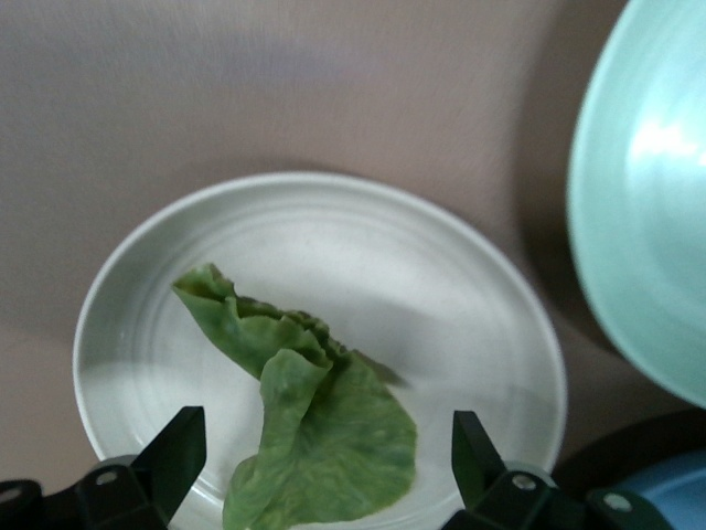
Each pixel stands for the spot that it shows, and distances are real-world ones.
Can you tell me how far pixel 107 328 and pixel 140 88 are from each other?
9.5 cm

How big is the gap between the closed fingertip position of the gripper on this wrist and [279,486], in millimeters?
43

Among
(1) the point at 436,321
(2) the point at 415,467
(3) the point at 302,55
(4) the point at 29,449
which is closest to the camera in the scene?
(3) the point at 302,55

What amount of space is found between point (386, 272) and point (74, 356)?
0.128 metres

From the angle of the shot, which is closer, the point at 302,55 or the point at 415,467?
the point at 302,55

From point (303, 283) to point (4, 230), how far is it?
0.436ft

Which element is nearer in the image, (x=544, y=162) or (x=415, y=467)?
(x=544, y=162)

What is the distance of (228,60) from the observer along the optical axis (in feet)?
0.507

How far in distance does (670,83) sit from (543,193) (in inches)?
1.98

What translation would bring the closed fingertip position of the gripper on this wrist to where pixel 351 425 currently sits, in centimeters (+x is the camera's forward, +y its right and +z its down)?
(1.9, 0.8, 0.5)

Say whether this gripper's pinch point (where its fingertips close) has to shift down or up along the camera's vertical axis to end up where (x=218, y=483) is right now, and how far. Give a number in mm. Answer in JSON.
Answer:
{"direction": "down", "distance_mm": 43}

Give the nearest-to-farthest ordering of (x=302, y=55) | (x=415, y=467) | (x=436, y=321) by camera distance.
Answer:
1. (x=302, y=55)
2. (x=436, y=321)
3. (x=415, y=467)

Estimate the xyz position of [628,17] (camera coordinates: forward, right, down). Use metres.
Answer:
(0.115, 0.074, -0.069)

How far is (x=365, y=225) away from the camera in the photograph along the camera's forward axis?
0.523ft

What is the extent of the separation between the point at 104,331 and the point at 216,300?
49 millimetres

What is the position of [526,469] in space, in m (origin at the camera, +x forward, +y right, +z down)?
(0.109, 0.044, 0.052)

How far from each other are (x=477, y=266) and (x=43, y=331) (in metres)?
0.199

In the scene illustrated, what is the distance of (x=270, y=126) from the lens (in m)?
0.161

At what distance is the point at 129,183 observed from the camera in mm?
173

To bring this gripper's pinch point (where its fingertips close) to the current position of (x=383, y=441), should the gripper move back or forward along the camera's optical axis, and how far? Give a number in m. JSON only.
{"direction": "forward", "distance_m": 0.024}

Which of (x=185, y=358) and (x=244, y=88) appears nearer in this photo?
(x=244, y=88)

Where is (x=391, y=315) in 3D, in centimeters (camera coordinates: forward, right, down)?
(17.7, 1.4, 1.9)

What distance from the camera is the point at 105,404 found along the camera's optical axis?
18.4 cm

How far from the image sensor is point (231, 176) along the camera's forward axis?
16.9 cm

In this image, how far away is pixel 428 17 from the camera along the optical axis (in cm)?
14.5

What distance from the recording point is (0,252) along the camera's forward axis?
0.187m

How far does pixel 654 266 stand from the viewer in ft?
0.509
